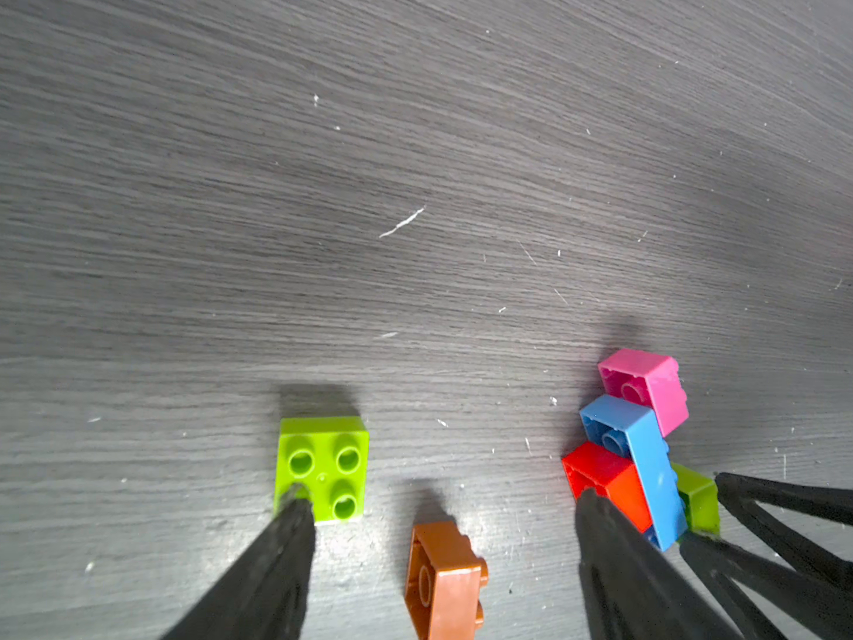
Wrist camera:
**Suppose the orange plastic brick at 448,574 is to be moved into the blue brick at 620,425's column of the photo. Is the needed shift toward the right?
A. yes B. no**
A

**Does nudging the pink brick at 639,375 toward the left edge of the picture mean closing in on the orange plastic brick at 448,574 sideways?
A. yes B. no**
A

**If the image's left-right axis were kept as is, which side of the lime green brick at 323,445 would the pink brick at 639,375 be on: right or left?
A. left B. right**
B

**If a visual-servo error is the lime green brick at 323,445's pixel position minus the blue brick at 620,425's, does the x part of that error point left or right?
A. right B. left**
B

**If a horizontal line sweeps down the photo from its top edge, which would it touch first, the orange plastic brick at 448,574 or the lime green brick at 323,445?
A. the lime green brick B. the orange plastic brick**
A

